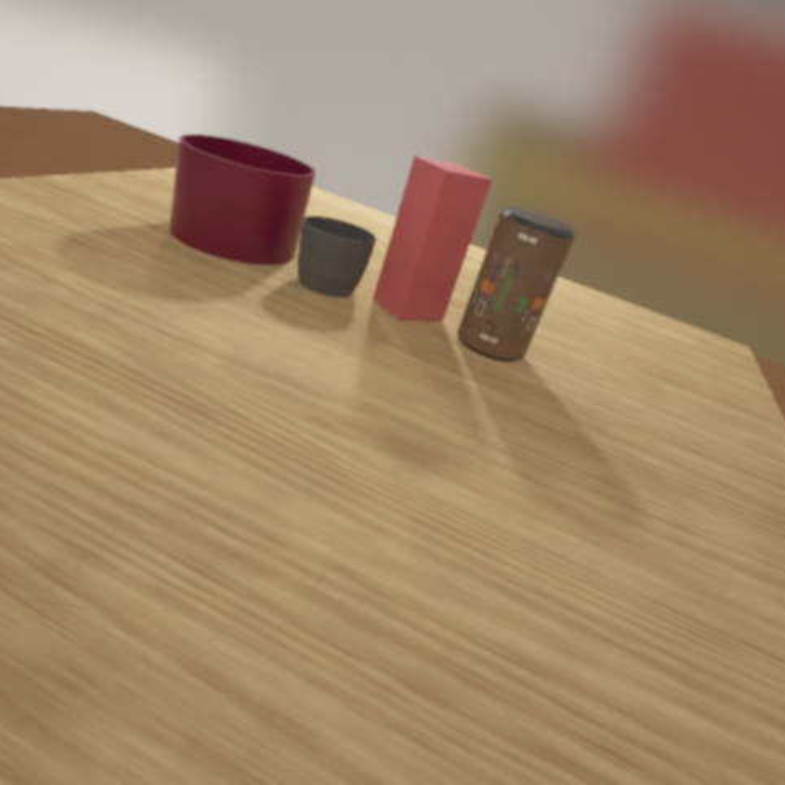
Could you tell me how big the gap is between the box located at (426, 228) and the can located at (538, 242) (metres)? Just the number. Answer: 0.02
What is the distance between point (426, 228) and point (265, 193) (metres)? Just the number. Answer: 0.15
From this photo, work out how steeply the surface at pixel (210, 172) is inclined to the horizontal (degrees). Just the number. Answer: 89
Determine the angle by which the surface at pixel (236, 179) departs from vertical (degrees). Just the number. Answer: 1
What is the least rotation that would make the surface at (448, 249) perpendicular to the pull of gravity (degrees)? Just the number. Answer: 90
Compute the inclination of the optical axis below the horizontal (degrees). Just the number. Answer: 25
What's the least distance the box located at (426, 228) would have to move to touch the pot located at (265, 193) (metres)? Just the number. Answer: 0.10
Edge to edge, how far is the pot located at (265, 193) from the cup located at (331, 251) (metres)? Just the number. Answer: 0.02
